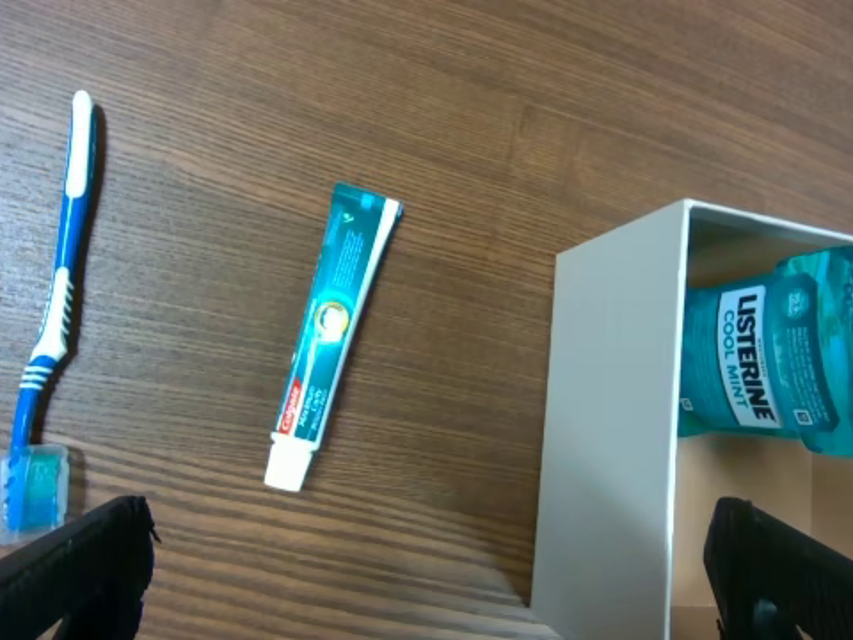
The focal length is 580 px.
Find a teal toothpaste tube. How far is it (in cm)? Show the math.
Pixel: (363, 212)
Edges: (295, 489), (370, 192)
Size in pixels = √((370 - 295)² + (489 - 192)²) = 306 px
Physical size ≈ 14.1 cm
Depth = focal length × physical size / size in pixels = 580 × 14.1 / 306 = 26.7 cm
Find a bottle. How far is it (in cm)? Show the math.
Pixel: (820, 354)
Edges: (838, 453), (844, 247)
Size in pixels = √((844 - 838)² + (453 - 247)²) = 206 px
Physical size ≈ 7.3 cm
Depth = focal length × physical size / size in pixels = 580 × 7.3 / 206 = 20.6 cm
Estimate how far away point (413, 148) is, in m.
0.297
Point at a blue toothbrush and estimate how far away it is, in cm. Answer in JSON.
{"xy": [31, 504], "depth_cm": 22.1}
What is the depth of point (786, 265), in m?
0.218
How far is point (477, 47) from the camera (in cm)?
31.5
